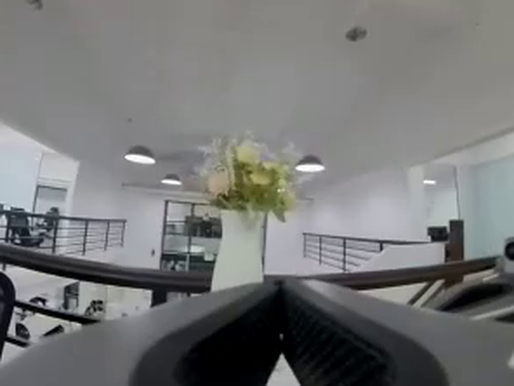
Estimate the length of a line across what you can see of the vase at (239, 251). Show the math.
Physical size ≈ 7.9 cm
Endpoints: (218, 250), (265, 254)
Apparent size = √((265 - 218)² + (254 - 250)²) = 47 px
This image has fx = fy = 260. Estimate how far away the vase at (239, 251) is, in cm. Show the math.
Depth = focal length · physical size / apparent size = 260 · 7.9 / 47 = 43.7 cm
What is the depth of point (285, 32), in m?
2.973
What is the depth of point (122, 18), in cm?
271.9
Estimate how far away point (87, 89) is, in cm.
375.2
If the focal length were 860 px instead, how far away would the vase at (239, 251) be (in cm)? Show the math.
Depth = focal length · physical size / apparent size = 860 · 7.9 / 47 = 144.6 cm
